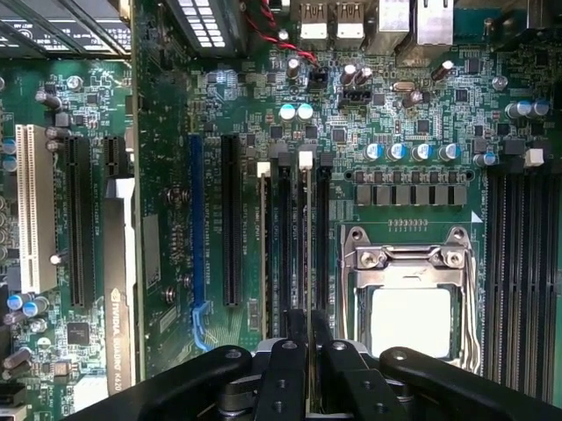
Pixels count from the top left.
In this image, the depth of the processor at (412,324) is roughly 0.18 meters.
In this image, the depth of the point at (49,249) is roughly 0.18 meters.
In this image, the depth of the point at (528,287) is roughly 0.19 meters.
